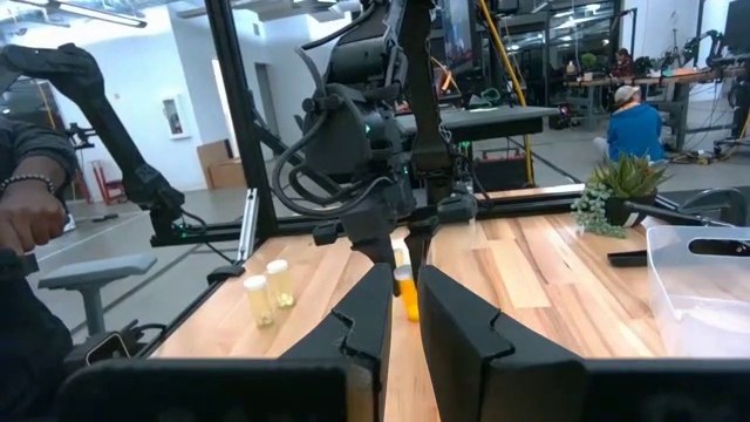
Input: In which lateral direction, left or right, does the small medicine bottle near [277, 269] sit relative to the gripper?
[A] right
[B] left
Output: B
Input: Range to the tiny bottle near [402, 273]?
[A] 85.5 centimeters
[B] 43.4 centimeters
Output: B
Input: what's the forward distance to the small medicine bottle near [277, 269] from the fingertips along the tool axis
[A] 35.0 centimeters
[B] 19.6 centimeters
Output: A
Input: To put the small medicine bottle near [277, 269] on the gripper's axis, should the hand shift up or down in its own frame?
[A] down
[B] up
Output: A
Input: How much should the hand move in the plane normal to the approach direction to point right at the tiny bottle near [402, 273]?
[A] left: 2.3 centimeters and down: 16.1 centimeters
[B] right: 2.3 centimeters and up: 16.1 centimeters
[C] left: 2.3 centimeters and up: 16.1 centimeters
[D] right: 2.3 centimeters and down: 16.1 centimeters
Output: D
